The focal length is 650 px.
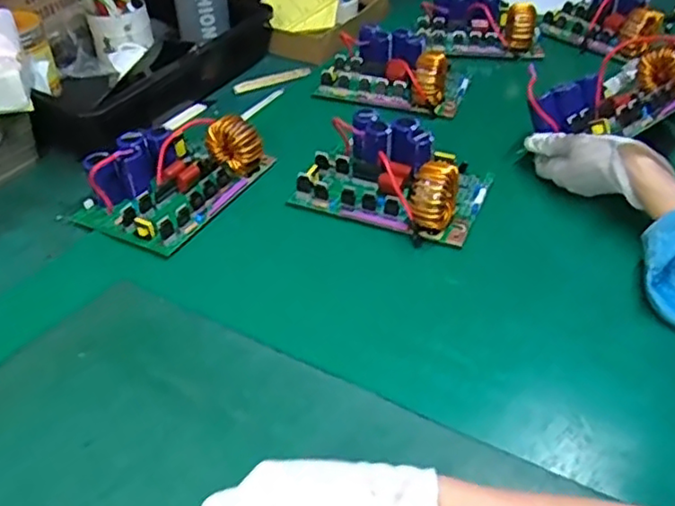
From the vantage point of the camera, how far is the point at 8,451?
1.590 ft

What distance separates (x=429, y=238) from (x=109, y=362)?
12.55 inches

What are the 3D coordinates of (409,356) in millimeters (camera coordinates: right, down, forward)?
(61, 87, 547)

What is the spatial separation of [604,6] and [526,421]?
715 millimetres

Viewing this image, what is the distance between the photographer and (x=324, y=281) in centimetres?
60.5

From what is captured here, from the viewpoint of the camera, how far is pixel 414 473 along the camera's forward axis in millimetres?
379

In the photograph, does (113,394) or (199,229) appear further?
(199,229)

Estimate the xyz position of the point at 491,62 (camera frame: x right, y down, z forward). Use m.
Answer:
(0.225, -0.279, 0.949)

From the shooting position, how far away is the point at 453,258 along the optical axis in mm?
631

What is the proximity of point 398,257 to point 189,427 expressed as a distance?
25.5 centimetres

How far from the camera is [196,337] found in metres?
0.563

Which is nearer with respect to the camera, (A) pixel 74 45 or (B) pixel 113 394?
(B) pixel 113 394

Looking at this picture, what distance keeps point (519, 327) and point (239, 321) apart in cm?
24.7

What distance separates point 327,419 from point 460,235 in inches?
9.65

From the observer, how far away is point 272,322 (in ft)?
1.888

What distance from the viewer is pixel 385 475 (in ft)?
1.231

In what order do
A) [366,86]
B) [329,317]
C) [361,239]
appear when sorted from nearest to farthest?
[329,317], [361,239], [366,86]

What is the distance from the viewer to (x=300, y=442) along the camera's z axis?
0.484 metres

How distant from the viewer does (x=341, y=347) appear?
0.550m

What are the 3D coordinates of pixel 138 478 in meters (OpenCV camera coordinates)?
(-0.143, 0.162, 0.467)

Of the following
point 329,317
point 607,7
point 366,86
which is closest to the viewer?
point 329,317

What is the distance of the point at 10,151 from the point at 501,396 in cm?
59.7
